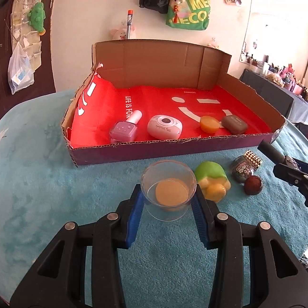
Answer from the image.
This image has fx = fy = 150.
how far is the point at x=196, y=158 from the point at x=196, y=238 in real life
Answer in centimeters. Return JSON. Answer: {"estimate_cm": 11.2}
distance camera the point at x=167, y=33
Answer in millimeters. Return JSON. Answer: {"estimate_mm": 865}
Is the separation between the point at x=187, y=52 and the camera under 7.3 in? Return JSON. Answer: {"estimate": false}
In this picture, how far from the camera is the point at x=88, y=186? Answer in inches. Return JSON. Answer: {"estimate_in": 6.3}
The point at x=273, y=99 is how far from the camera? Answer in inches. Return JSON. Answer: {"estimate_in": 32.1}
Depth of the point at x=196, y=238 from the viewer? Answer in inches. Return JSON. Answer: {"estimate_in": 4.9}
